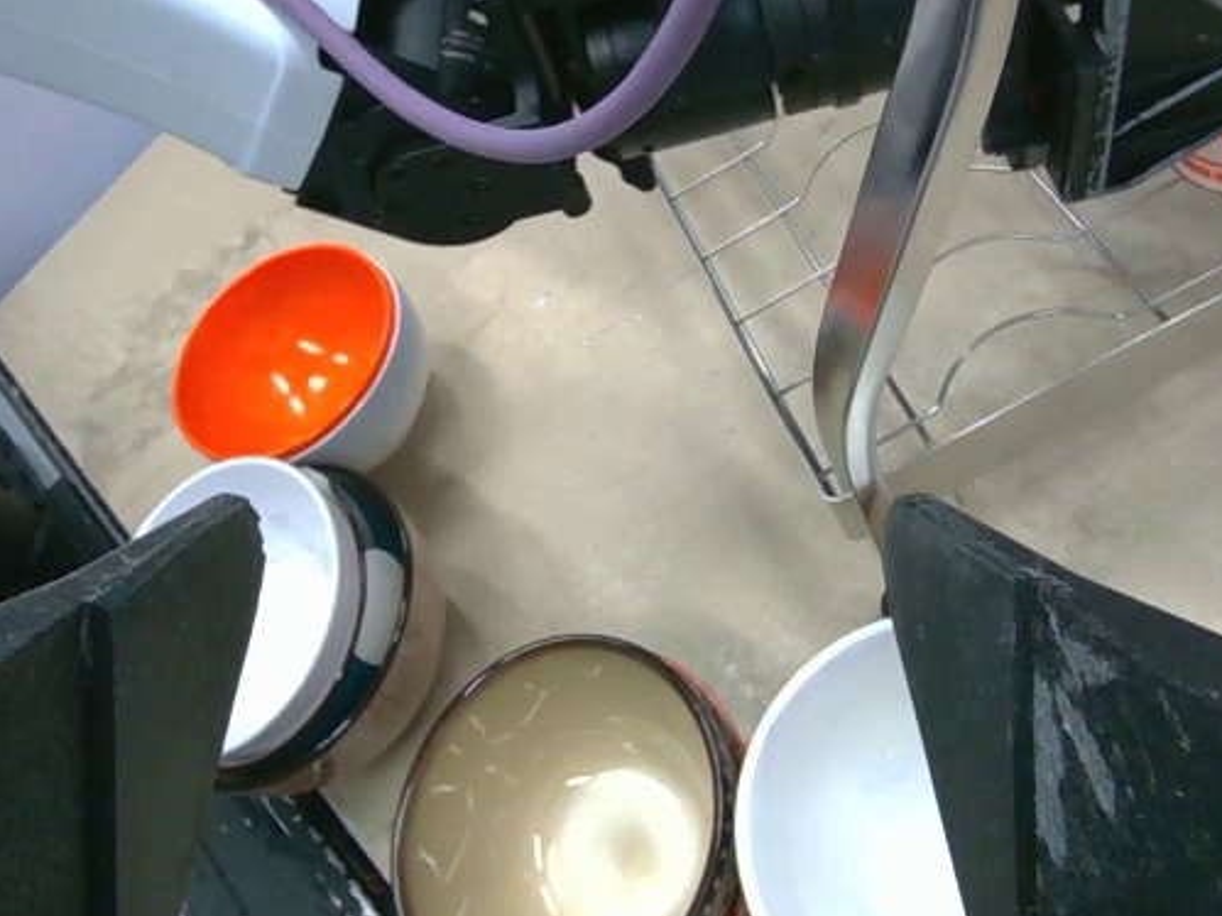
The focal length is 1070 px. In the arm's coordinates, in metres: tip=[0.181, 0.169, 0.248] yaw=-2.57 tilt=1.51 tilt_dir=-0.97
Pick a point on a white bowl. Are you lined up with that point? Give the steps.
White bowl: pixel (848, 841)
Where the gripper would land if lowered vertically: (890, 826)
Error right in the picture ≈ -0.010 m
Error up in the picture ≈ -0.005 m
Picture right, in the arm's axes = (cos(yaw), sin(yaw)) = (cos(-2.57), sin(-2.57)) = (-0.841, -0.541)
Picture up, in the arm's axes = (-sin(yaw), cos(yaw)) = (0.541, -0.841)
Move = error right · picture right + error up · picture up = -0.010 · (-0.841, -0.541) + (-0.005) · (0.541, -0.841) = (0.006, 0.010) m
Goal = tip + move = (0.181, 0.169) + (0.006, 0.010) = (0.187, 0.179) m
Distance to move = √(0.006² + 0.010²) = 0.012 m
Lined up (within 0.02 m)? 0.012 < 0.02, so yes
